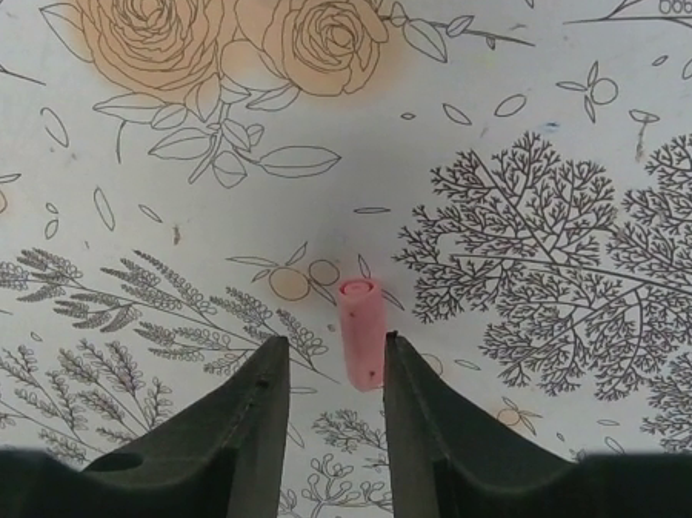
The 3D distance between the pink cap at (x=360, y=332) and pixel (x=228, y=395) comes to 70 mm.
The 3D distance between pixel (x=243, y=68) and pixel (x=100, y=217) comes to 62 mm.
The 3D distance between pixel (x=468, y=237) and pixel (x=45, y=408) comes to 159 mm.
